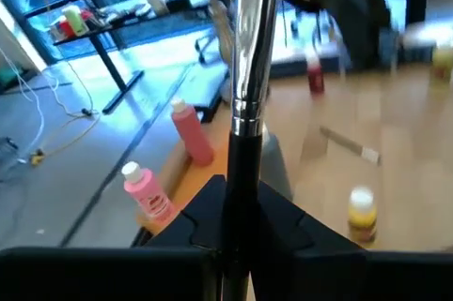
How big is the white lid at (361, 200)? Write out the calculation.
Physical span ≈ 3.2 cm
Opposite edges: (361, 186), (361, 211)
Span in pixels = 211 - 186 = 25 px
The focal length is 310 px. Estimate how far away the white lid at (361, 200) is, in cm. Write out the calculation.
Distance from the camera = focal length * physical span / span in pixels = 310 * 3.2 / 25 = 39.7 cm
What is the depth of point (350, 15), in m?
0.229
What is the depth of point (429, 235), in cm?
40.6
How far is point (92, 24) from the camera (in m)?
2.426
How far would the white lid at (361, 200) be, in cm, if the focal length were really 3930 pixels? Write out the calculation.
Distance from the camera = focal length * physical span / span in pixels = 3930 * 3.2 / 25 = 503.0 cm
